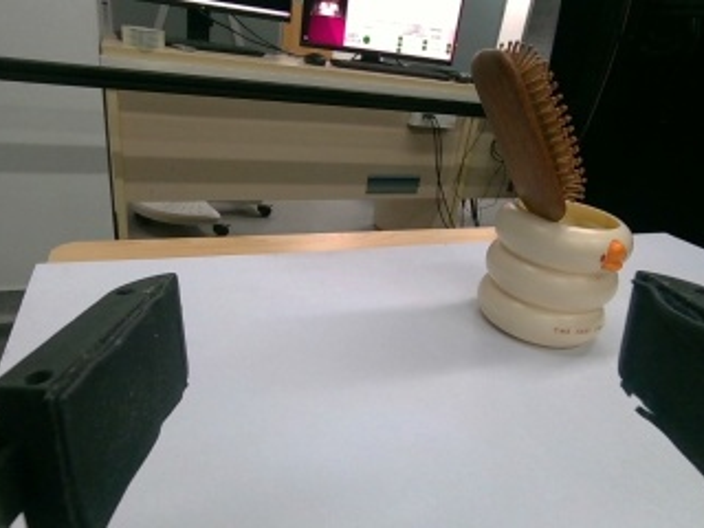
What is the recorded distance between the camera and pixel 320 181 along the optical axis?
159.1 centimetres

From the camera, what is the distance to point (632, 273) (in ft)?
1.800

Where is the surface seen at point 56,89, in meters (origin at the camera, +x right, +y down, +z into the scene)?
(-0.731, -0.432, 1.161)

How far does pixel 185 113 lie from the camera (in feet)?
4.364

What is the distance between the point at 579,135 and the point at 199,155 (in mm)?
1161

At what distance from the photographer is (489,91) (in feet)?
1.049

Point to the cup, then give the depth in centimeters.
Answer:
(553, 273), 34.7 centimeters

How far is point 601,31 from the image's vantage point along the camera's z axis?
1376 mm

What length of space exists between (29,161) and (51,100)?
6.69 inches

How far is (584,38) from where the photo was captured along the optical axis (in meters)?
1.392

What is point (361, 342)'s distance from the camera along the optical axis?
34.7 cm

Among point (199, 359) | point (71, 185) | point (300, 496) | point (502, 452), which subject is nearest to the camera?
point (300, 496)

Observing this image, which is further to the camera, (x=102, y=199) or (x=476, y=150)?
(x=476, y=150)

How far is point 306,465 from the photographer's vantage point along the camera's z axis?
23.7 centimetres

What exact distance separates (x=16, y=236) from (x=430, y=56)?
4.995ft

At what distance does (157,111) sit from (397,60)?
0.941 meters

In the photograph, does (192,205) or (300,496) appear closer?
(300,496)

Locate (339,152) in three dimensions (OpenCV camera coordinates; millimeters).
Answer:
(-40, -365, 1565)
